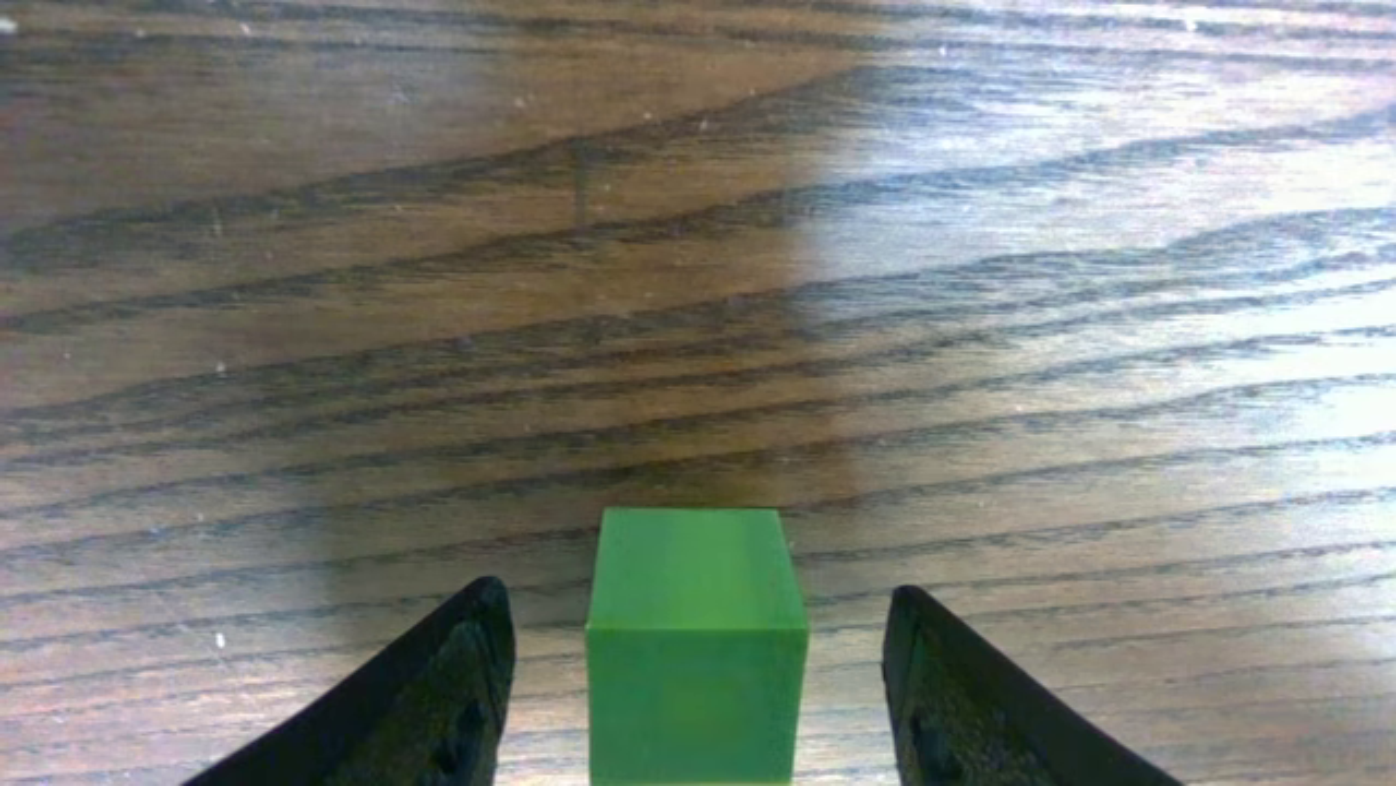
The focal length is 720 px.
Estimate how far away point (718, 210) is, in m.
0.09
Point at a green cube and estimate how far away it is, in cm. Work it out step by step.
Location: (701, 623)
Opposite edges: (587, 646), (805, 646)
Apparent size = 805 − 587 = 218 px
Actual size ≈ 2.5 cm
Depth = focal length × actual size / apparent size = 720 × 2.5 / 218 = 8.3 cm
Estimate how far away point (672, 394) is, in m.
0.10
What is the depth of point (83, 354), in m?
0.09
